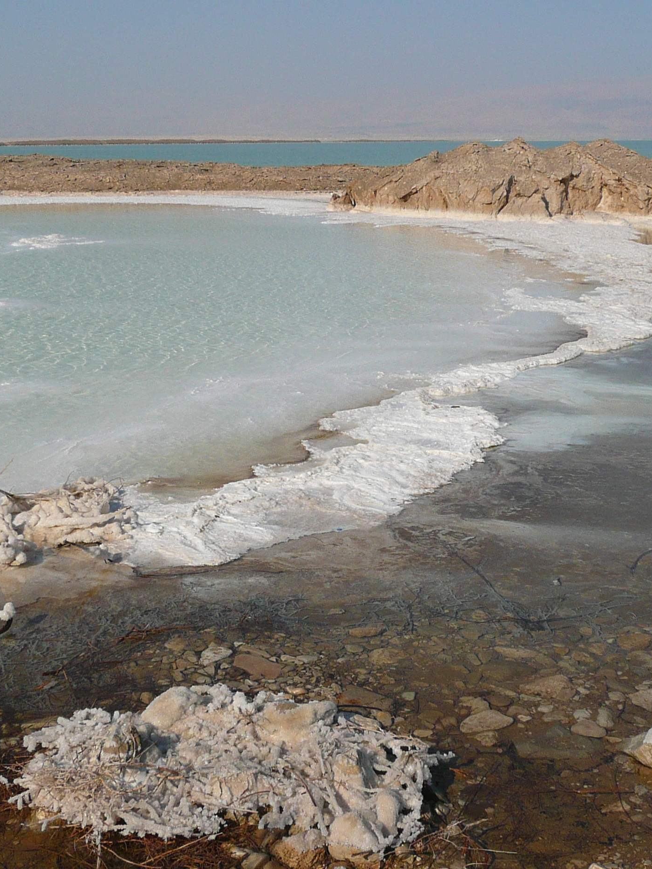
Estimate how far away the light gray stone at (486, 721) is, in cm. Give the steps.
Edge pixels: (459, 727), (513, 719)
Physical size ~ 20.3 cm
Size in pixels = sqrt((513 - 459)**2 + (727 - 719)**2) = 55 px
Focal length ~ 950 px
Depth = focal length * physical size / size in pixels = 950 * 20.3 / 55 = 350.6 cm
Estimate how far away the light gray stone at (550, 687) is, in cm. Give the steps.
Edge pixels: (520, 685), (574, 695)
Physical size ~ 21.7 cm
Size in pixels = sqrt((574 - 520)**2 + (695 - 685)**2) = 55 px
Depth = focal length * physical size / size in pixels = 950 * 21.7 / 55 = 374.8 cm
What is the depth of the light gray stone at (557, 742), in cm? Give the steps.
Edge pixels: (514, 742), (600, 742)
Physical size ~ 31.1 cm
Size in pixels = 600 - 514 = 86 px
Depth = focal length * physical size / size in pixels = 950 * 31.1 / 86 = 343.5 cm
